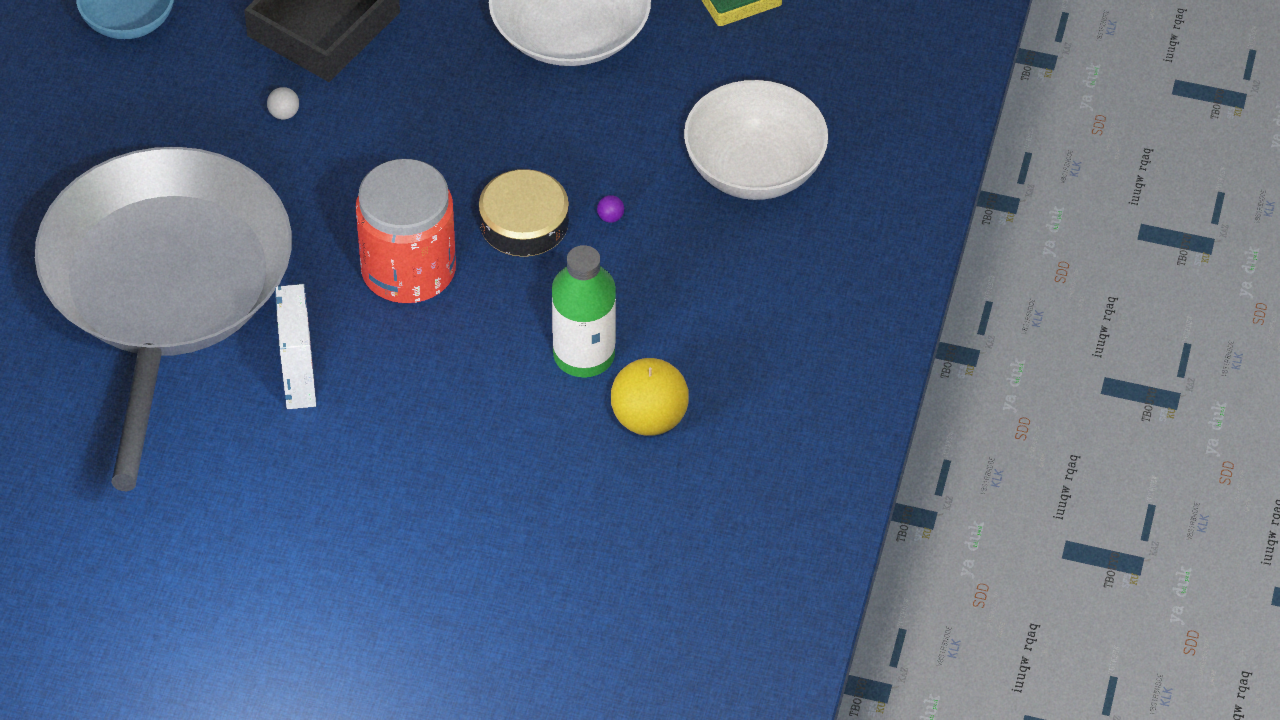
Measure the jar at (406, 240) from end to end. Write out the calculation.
True size ≈ 13.7 cm
Edges: (401, 159), (410, 302)
Size in pixels = √((410 − 401)² + (302 − 159)²) = 143 px
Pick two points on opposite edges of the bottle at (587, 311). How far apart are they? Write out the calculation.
True size ≈ 5.6 cm
Edges: (552, 311), (614, 311)
Size in pixels = 614 − 552 = 62 px
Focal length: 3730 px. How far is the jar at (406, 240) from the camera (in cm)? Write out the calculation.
Distance from the camera = focal length × true size / size in pixels = 3730 × 13.7 / 143 = 357.3 cm
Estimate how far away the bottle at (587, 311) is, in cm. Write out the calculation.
Distance from the camera = focal length × true size / size in pixels = 3730 × 5.6 / 62 = 336.9 cm
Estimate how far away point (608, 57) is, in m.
3.695
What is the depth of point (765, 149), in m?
3.620
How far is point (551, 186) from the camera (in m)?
3.550
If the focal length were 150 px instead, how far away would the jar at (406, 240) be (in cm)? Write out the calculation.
Distance from the camera = focal length × true size / size in pixels = 150 × 13.7 / 143 = 14.4 cm
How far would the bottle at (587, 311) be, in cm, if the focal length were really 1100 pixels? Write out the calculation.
Distance from the camera = focal length × true size / size in pixels = 1100 × 5.6 / 62 = 99.4 cm
